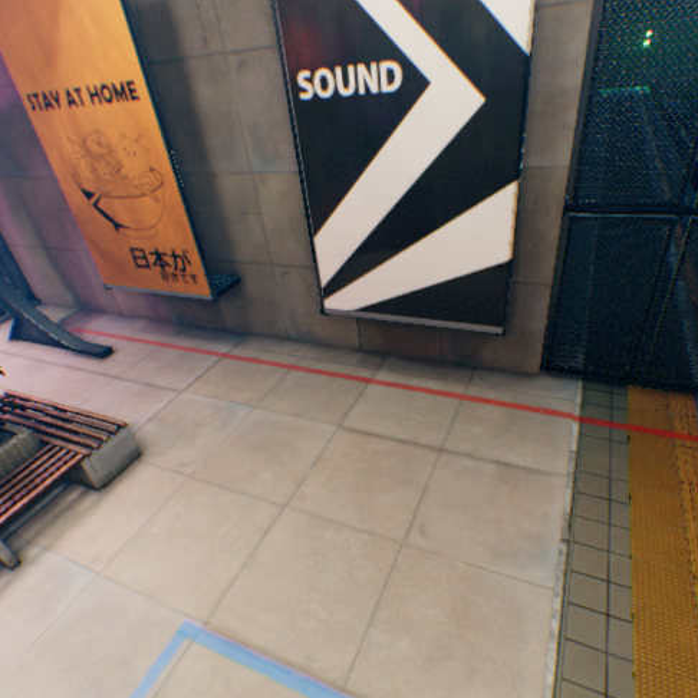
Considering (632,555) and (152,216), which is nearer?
(632,555)

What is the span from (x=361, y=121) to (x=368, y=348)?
3.79m

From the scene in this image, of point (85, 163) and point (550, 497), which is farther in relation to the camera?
point (85, 163)

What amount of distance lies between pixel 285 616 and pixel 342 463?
2047mm

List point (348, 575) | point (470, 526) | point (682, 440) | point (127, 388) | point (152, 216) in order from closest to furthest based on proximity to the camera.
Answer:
point (348, 575)
point (470, 526)
point (682, 440)
point (152, 216)
point (127, 388)

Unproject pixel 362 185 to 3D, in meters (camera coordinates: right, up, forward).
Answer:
(0.17, 1.97, 5.76)

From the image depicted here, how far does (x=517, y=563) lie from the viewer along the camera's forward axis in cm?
446

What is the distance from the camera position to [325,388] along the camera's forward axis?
7402 mm

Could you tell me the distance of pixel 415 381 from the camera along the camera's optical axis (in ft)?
23.9

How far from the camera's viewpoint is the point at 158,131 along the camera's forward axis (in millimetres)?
6630

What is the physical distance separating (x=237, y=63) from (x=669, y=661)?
8.23 meters

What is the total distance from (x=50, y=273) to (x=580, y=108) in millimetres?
11280

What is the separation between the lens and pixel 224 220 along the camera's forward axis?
26.4 ft

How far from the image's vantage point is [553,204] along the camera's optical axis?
5.74 meters

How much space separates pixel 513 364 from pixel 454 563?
3.53m

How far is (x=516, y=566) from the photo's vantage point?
14.6 ft

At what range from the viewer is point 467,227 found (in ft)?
17.9

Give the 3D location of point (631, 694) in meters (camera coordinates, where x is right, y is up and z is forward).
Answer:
(2.24, -2.75, 3.44)

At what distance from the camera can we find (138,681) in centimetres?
393

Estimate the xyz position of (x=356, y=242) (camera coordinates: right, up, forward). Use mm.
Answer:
(111, 1391, 6182)

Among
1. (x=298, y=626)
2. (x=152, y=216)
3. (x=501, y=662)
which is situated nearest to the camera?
(x=501, y=662)

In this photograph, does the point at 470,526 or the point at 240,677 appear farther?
the point at 470,526

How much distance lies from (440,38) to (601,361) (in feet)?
15.3
